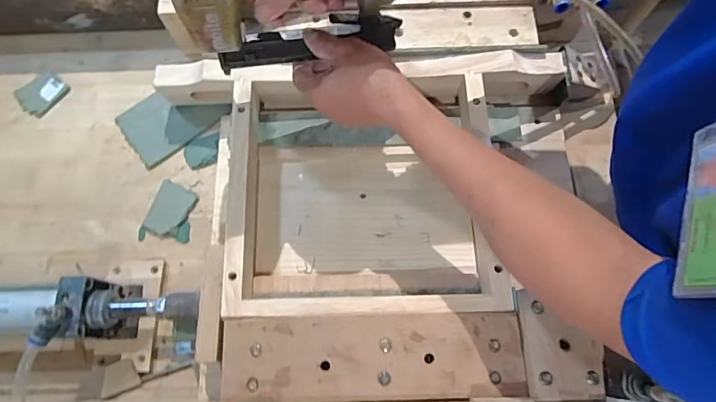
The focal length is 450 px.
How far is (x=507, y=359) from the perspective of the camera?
0.418m

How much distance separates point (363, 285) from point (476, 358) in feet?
0.456

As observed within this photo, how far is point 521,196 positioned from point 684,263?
0.123 metres

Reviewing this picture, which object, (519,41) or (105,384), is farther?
(519,41)

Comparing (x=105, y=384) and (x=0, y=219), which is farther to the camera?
(x=0, y=219)

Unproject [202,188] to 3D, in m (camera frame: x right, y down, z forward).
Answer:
(-0.194, -0.016, 0.559)

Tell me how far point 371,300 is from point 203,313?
166mm

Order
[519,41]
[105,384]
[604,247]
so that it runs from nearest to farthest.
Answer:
1. [604,247]
2. [105,384]
3. [519,41]

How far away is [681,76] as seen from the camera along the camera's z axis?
29.8 centimetres

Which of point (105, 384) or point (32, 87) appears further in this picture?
point (32, 87)

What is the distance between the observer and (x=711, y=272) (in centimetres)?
22.5

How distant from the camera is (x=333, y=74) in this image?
0.417 metres

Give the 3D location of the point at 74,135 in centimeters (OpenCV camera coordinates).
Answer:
(-36.9, -8.5, 58.2)

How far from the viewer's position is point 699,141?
261 mm

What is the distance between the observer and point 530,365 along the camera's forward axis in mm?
410

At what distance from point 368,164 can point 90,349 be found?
1.241ft

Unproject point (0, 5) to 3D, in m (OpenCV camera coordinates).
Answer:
(-0.460, -0.252, 0.574)

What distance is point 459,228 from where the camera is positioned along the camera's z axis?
51.9cm

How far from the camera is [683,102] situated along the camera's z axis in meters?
0.307

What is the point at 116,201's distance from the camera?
0.556 meters

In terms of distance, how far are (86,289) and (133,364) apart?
0.326 feet

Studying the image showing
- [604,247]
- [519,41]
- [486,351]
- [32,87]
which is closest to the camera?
[604,247]

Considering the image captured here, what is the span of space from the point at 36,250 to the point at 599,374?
0.626m
